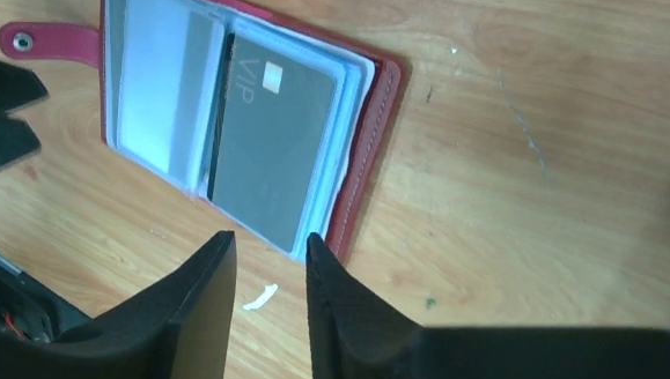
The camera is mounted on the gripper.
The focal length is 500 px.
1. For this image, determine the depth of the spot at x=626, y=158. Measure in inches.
6.2in.
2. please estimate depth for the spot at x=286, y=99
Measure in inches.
7.7in.
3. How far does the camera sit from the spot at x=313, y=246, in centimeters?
13.0cm.
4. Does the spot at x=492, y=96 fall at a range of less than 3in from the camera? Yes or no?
No.
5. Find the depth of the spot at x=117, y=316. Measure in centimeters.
8.2cm.
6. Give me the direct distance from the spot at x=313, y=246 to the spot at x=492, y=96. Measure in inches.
3.3in.
